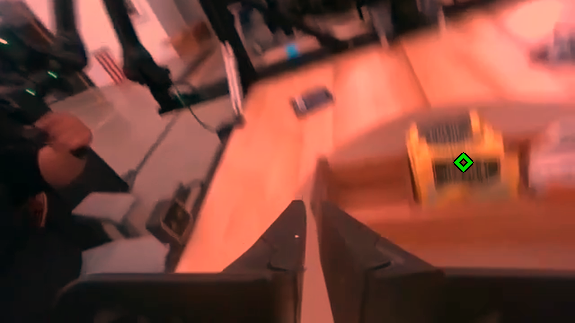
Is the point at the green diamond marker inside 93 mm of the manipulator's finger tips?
No
